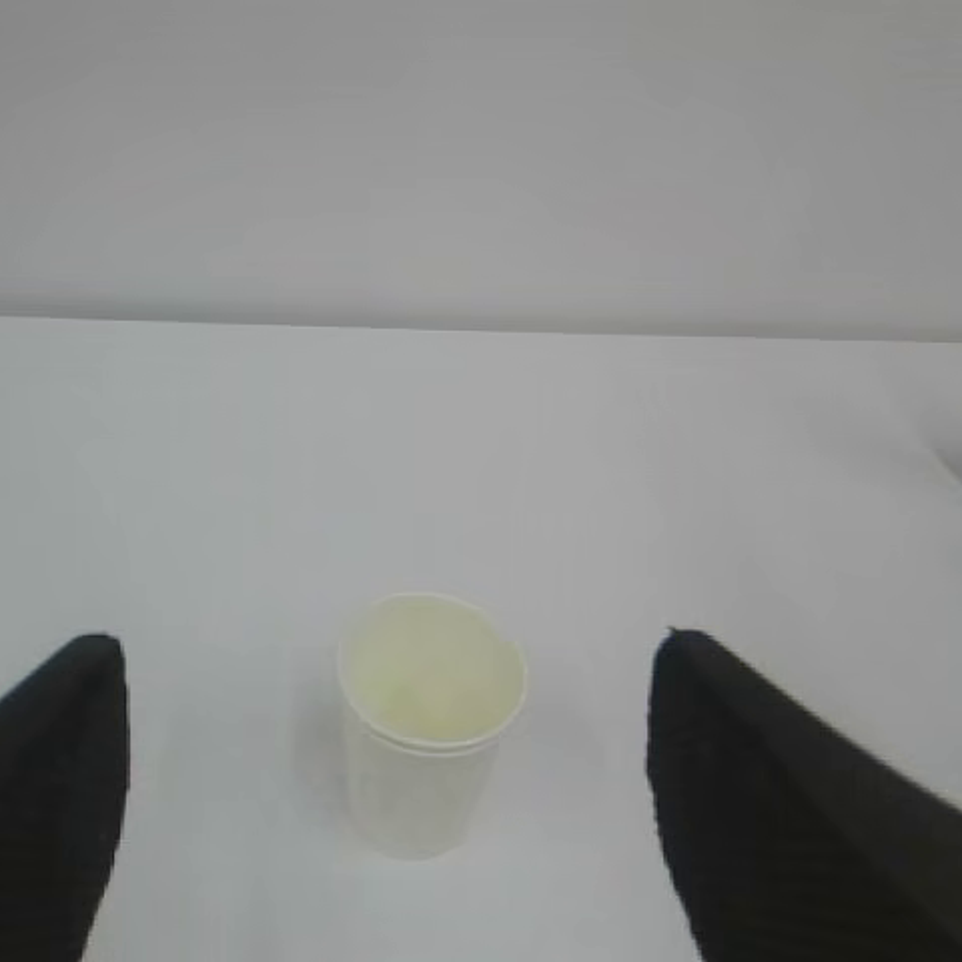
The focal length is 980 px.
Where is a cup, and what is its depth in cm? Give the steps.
Pixel: (431, 676)
Endpoints: (431, 594), (431, 856)
Span in pixels = 856 − 594 = 262 px
Real span ≈ 10.4 cm
Distance = focal length × real span / span in pixels = 980 × 10.4 / 262 = 38.9 cm
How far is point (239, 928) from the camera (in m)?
0.373
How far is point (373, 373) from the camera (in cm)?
69.0
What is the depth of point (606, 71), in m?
0.647
